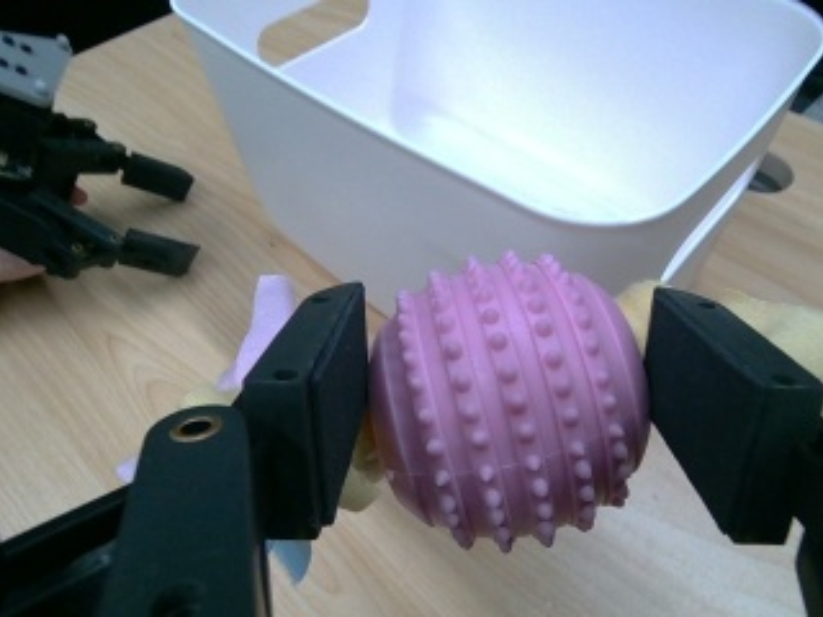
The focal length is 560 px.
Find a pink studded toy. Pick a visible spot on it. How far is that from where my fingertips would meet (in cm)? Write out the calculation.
Where the fingertips would meet: pixel (506, 340), depth ≈ 11.2 cm
Pink studded toy: pixel (510, 415), depth ≈ 9.1 cm
Ahead = object depth - fingertip depth = 9.1 - 11.2 = -2.1 cm
Right of the fingertips ≈ -0.1 cm
Down from the fingertips ≈ 1.1 cm
Distance = sqrt(ahead^2 + right^2 + down^2) = sqrt((-2.1)^2 + (-0.1)^2 + 1.1^2) = 2.4 cm
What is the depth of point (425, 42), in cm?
38.4
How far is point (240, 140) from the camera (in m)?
0.28
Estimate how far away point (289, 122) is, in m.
0.23
